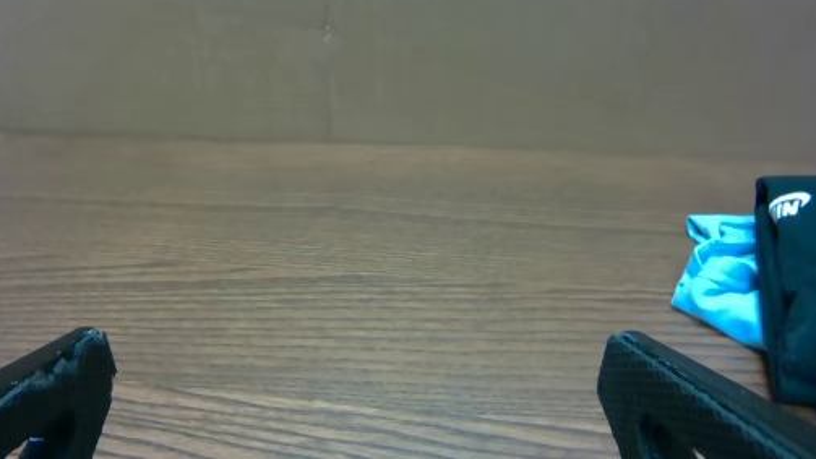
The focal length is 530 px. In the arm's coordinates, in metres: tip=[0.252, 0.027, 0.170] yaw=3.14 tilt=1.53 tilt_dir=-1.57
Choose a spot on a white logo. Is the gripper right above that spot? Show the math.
White logo: pixel (787, 205)
Spot straight below the gripper: below the image
Offset right in the image ≈ 0.289 m
Offset up in the image ≈ 0.235 m
Image right, in the arm's axes = (cos(yaw), sin(yaw)) = (cos(3.14), sin(3.14)) = (-1.000, 0.002)
Image up, in the arm's axes = (-sin(yaw), cos(yaw)) = (-0.002, -1.000)
Move = offset right · image right + offset up · image up = 0.289 · (-1.000, 0.002) + 0.235 · (-0.002, -1.000) = (-0.289, -0.234) m
New position = tip + move = (0.252, 0.027) + (-0.289, -0.234) = (-0.037, -0.207) m
Length of the move = √((-0.289)² + (-0.234)²) = 0.372 m
Lined up (within 0.02 m)? 0.372 ≥ 0.02, so no
